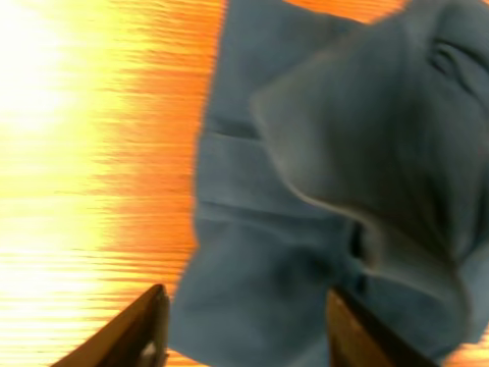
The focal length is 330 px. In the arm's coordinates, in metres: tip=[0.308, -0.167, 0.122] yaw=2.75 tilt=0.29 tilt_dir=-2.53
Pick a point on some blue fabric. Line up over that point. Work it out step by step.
Blue fabric: pixel (386, 110)
Where the gripper would land: (218, 192)
Error right in the image ≈ 0.115 m
Error up in the image ≈ 0.055 m
Image right, in the arm's axes = (cos(yaw), sin(yaw)) = (cos(2.75), sin(2.75)) = (-0.924, 0.382)
Image up, in the arm's axes = (-sin(yaw), cos(yaw)) = (-0.382, -0.924)
Move = error right × image right + error up × image up = 0.115 × (-0.924, 0.382) + 0.055 × (-0.382, -0.924) = (-0.127, -0.007) m
Goal = tip + move = (0.308, -0.167) + (-0.127, -0.007) = (0.181, -0.174) m
Length of the move = √((-0.127)² + (-0.007)²) = 0.127 m
Lined up already (within 0.02 m)? 0.127 ≥ 0.02, so no
